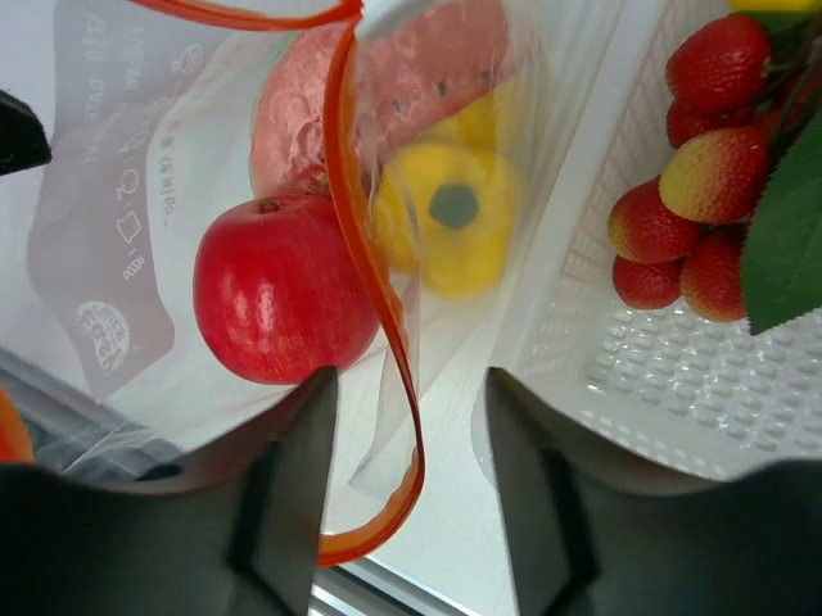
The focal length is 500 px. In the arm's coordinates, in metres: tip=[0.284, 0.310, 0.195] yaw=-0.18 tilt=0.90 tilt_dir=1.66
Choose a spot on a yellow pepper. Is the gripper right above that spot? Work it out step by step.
Yellow pepper: at (464, 191)
Spot straight below the gripper: (502, 340)
Offset right in the image ≈ -0.002 m
Offset up in the image ≈ 0.073 m
Image right, in the arm's axes = (cos(yaw), sin(yaw)) = (cos(-0.18), sin(-0.18)) = (0.984, -0.179)
Image up, in the arm's axes = (-sin(yaw), cos(yaw)) = (0.179, 0.984)
Move = offset right × image right + offset up × image up = -0.002 × (0.984, -0.179) + 0.073 × (0.179, 0.984) = (0.011, 0.072) m
New position = tip + move = (0.284, 0.310) + (0.011, 0.072) = (0.295, 0.382) m
Length of the move = √(0.011² + 0.072²) = 0.073 m
Lined up (within 0.02 m)? 0.073 ≥ 0.02, so no
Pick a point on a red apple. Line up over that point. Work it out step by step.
Red apple: at (284, 311)
Spot straight below the gripper: (502, 340)
Offset right in the image ≈ -0.053 m
Offset up in the image ≈ 0.020 m
Image right, in the arm's axes = (cos(yaw), sin(yaw)) = (cos(-0.18), sin(-0.18)) = (0.984, -0.179)
Image up, in the arm's axes = (-sin(yaw), cos(yaw)) = (0.179, 0.984)
Move = offset right × image right + offset up × image up = -0.053 × (0.984, -0.179) + 0.020 × (0.179, 0.984) = (-0.049, 0.029) m
New position = tip + move = (0.284, 0.310) + (-0.049, 0.029) = (0.235, 0.339) m
Length of the move = √((-0.049)² + 0.029²) = 0.057 m
Lined up before the move (within 0.02 m)? 0.057 ≥ 0.02, so no
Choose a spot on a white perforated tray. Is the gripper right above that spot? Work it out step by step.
White perforated tray: at (707, 398)
Spot straight below the gripper: (502, 340)
Offset right in the image ≈ 0.115 m
Offset up in the image ≈ -0.032 m
Image right, in the arm's axes = (cos(yaw), sin(yaw)) = (cos(-0.18), sin(-0.18)) = (0.984, -0.179)
Image up, in the arm's axes = (-sin(yaw), cos(yaw)) = (0.179, 0.984)
Move = offset right × image right + offset up × image up = 0.115 × (0.984, -0.179) + (-0.032) × (0.179, 0.984) = (0.107, -0.052) m
New position = tip + move = (0.284, 0.310) + (0.107, -0.052) = (0.391, 0.258) m
Length of the move = √(0.107² + (-0.052)²) = 0.119 m
Lined up (within 0.02 m)? 0.119 ≥ 0.02, so no
